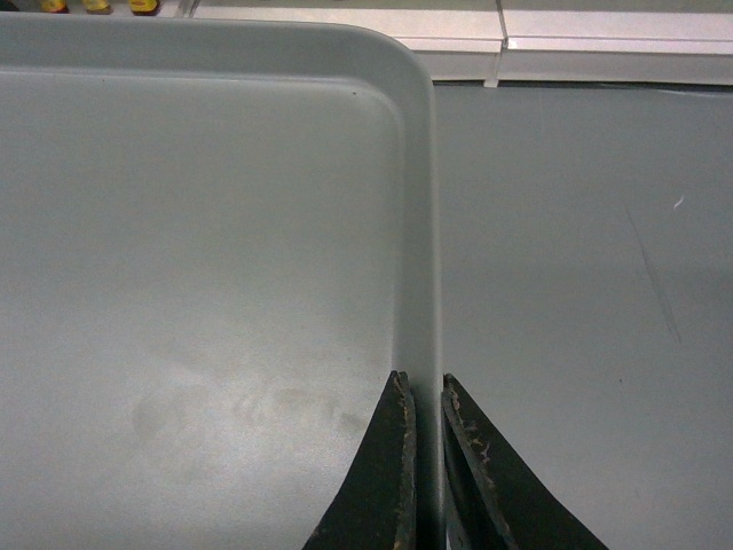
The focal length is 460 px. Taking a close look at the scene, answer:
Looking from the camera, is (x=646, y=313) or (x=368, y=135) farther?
(x=646, y=313)

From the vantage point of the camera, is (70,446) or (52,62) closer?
(70,446)

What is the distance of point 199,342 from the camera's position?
11.0 centimetres

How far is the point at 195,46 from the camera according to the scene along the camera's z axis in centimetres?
14.6

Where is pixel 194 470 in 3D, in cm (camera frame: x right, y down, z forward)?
(-3.8, 4.0, 9.7)

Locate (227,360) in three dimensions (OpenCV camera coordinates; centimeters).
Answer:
(-3.5, 1.8, 10.8)

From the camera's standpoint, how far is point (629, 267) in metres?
1.071

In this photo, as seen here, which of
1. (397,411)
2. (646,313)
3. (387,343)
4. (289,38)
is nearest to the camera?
(397,411)

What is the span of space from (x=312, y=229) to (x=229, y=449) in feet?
0.197

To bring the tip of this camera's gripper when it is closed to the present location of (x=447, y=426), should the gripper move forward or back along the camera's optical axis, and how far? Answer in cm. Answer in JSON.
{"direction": "back", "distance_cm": 2.1}

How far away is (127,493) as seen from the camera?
3.74 inches

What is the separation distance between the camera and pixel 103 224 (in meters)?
0.126

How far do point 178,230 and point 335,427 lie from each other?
0.070 m

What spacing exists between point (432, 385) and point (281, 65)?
0.115 metres

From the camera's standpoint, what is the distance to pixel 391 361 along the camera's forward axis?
0.345 feet

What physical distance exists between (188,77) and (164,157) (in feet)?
0.111

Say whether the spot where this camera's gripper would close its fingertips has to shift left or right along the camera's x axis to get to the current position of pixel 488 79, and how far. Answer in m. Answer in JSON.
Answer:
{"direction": "right", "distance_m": 0.331}

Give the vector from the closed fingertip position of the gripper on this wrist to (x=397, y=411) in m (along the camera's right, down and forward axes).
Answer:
(-0.005, 0.000, -0.019)

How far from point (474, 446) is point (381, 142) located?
98 millimetres

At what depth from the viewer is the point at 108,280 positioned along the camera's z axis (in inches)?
4.63

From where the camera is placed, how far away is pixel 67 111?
0.143 metres

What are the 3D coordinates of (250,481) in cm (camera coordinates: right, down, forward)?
(-2.6, 4.2, 9.7)

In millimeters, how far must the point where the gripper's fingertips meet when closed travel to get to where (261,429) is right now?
35

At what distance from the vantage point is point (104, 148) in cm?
13.7

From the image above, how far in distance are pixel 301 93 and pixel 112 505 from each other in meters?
0.124

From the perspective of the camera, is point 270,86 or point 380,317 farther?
point 270,86

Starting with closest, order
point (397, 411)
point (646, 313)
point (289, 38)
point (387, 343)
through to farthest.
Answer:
point (397, 411) < point (387, 343) < point (289, 38) < point (646, 313)
